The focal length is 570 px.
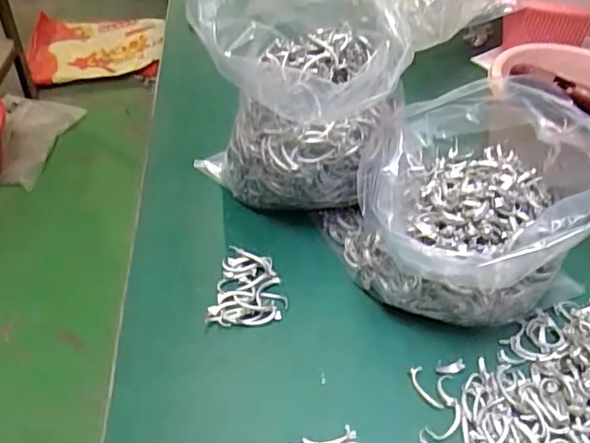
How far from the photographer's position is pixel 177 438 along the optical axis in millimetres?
327

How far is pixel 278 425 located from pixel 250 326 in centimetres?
7.2

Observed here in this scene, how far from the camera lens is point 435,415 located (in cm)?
34.9

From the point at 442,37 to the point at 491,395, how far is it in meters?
0.350

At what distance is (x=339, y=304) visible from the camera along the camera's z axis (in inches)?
15.85

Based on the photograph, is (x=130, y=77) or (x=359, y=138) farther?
(x=130, y=77)

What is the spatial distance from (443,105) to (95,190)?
3.747ft

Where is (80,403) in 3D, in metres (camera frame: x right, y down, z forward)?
(-0.428, 0.363, 1.140)

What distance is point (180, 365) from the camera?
1.189 ft

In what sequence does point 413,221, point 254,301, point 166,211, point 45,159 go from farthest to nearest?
1. point 45,159
2. point 166,211
3. point 254,301
4. point 413,221

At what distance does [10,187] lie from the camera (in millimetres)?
1413

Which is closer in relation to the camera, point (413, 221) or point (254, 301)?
point (413, 221)

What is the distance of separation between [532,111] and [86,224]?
1.116 meters

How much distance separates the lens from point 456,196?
35.4 cm

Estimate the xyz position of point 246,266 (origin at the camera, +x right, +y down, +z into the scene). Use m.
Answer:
(-0.035, 0.032, 0.409)

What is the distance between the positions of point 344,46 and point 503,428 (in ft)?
0.855

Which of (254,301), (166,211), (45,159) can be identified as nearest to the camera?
(254,301)

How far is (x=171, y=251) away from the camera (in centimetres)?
42.3

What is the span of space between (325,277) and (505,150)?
152 mm

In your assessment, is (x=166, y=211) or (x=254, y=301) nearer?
(x=254, y=301)

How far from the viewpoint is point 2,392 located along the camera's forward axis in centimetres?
111.2

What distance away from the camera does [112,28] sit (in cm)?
182.1

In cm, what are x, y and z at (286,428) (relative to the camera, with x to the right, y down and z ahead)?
(-0.5, 12.0, 33.2)
